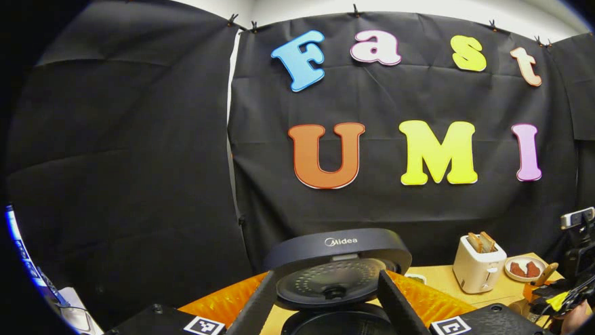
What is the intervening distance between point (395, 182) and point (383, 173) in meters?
0.06

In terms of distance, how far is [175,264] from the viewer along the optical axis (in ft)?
2.18

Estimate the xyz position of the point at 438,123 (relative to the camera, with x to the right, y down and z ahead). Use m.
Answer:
(0.546, -0.210, 0.709)

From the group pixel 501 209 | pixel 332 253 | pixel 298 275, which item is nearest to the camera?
pixel 332 253

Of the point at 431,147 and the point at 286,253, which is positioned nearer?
the point at 286,253

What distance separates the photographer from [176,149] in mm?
733

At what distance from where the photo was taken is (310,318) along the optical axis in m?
0.29

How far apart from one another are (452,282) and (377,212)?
0.42m

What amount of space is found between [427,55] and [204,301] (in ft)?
3.47

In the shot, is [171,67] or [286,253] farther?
[171,67]

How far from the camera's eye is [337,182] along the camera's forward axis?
837 millimetres

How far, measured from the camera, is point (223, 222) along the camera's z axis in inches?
34.95

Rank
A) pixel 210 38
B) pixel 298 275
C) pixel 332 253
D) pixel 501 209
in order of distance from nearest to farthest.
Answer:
pixel 332 253
pixel 298 275
pixel 501 209
pixel 210 38

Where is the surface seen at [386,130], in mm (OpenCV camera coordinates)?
(345, -171, 792)

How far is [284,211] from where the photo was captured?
887 mm

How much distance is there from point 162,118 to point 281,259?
2.438 feet

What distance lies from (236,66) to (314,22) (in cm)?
45.5

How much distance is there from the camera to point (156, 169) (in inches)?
26.07

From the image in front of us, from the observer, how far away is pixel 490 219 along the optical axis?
0.59 metres

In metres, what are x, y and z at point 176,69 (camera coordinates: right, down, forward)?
(-0.508, -0.449, 0.690)

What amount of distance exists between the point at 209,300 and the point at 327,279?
25.5cm

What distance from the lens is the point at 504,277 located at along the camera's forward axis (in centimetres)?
39.7

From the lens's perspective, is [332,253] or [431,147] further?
[431,147]
